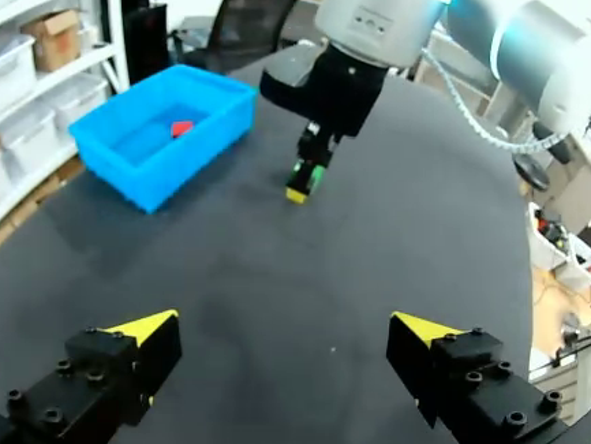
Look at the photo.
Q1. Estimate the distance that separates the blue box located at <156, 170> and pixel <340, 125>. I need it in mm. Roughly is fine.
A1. 196

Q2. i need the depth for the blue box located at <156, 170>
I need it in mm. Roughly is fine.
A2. 280

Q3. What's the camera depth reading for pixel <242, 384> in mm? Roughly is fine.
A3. 216

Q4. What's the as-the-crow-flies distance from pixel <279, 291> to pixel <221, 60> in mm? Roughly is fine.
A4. 1265

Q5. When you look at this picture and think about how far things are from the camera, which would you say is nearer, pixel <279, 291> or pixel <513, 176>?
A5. pixel <279, 291>

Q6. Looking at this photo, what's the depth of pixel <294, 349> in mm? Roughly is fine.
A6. 245

